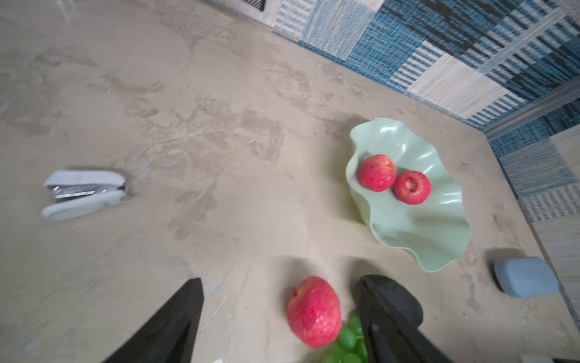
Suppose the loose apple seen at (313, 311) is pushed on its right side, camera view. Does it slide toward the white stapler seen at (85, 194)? yes
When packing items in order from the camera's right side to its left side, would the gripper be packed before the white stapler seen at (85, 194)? yes
